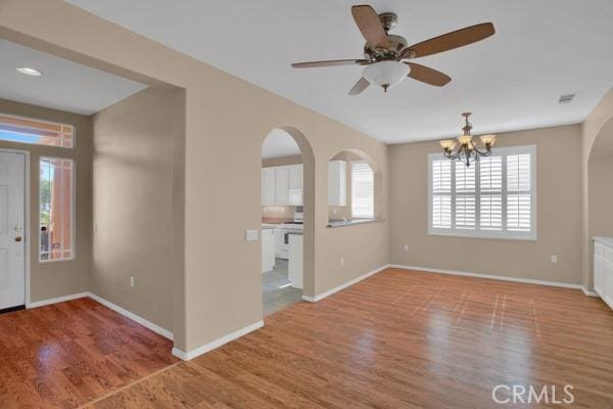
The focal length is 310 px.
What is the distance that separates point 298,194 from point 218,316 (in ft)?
16.4

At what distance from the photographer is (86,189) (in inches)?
182

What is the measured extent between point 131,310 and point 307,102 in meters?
3.37

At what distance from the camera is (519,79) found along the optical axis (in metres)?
3.21

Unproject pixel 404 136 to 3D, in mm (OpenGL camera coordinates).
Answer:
(1879, 1308, -5973)

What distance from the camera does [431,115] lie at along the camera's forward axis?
452 cm

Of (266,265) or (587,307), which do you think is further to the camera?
(266,265)

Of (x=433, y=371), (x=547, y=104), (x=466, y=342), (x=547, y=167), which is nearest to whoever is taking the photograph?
(x=433, y=371)

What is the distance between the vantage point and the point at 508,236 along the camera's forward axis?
561 centimetres

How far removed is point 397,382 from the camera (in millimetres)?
2443

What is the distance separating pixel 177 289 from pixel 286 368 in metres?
1.20

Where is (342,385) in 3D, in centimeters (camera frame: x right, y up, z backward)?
(28, -141, -241)

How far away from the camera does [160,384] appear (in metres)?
2.42

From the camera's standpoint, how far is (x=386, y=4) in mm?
2008

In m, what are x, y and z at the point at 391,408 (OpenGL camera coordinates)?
(0.59, -1.41, -2.14)

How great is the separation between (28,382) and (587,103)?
6625 mm

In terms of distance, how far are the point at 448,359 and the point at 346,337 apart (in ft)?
3.19

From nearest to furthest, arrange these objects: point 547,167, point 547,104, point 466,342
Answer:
point 466,342 → point 547,104 → point 547,167

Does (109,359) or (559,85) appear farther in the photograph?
(559,85)

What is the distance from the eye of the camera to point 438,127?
526 centimetres

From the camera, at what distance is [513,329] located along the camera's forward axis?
136 inches

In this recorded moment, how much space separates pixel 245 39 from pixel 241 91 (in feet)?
2.70

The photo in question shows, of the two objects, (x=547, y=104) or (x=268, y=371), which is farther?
(x=547, y=104)
